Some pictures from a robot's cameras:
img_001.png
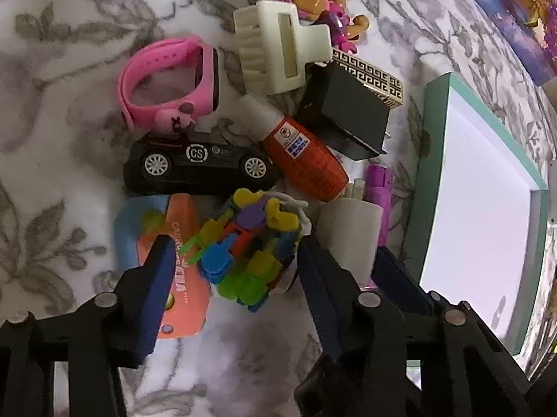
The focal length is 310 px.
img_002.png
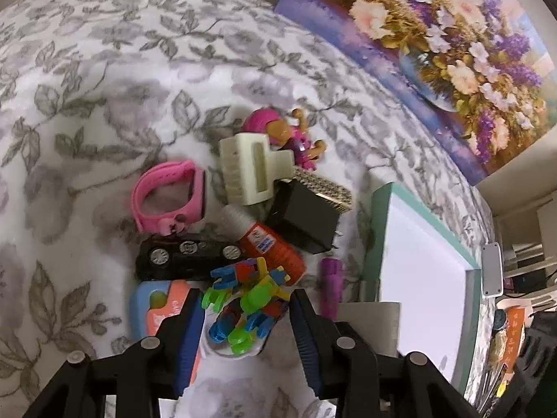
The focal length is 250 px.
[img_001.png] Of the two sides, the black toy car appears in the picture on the left.
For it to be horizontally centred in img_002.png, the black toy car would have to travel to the right.
